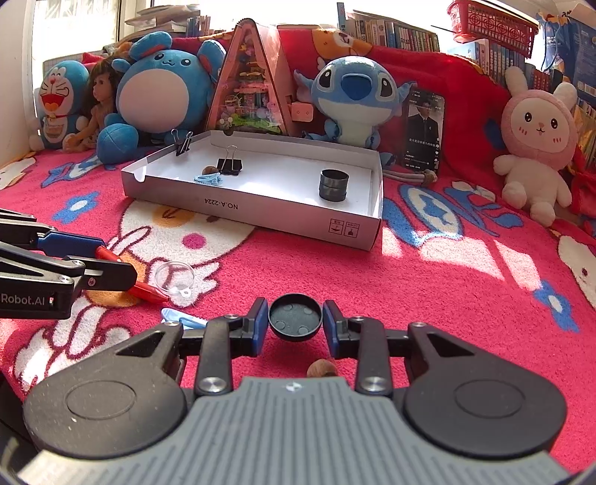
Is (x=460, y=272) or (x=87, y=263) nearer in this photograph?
(x=87, y=263)

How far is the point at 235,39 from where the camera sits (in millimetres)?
372

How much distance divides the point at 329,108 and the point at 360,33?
9.78 inches

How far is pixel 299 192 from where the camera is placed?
33.6 centimetres

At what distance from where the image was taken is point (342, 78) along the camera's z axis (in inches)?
14.61

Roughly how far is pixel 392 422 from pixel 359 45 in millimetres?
584

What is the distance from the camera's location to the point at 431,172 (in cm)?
42.5

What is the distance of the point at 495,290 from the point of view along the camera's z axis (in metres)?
0.209

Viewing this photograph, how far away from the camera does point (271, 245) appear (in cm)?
24.7

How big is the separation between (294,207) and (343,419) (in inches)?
8.25

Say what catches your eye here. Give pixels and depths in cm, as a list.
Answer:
- black cap [295, 316]: 15.4 cm

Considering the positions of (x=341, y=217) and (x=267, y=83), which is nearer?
(x=341, y=217)

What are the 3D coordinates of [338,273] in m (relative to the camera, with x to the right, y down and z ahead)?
(0.035, 0.029, 0.223)

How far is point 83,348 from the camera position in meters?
0.134

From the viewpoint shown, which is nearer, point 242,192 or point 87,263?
point 87,263

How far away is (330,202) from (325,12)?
2.039 feet

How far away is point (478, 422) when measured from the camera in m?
0.037

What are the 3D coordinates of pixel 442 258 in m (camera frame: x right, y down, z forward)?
(0.145, 0.020, 0.246)
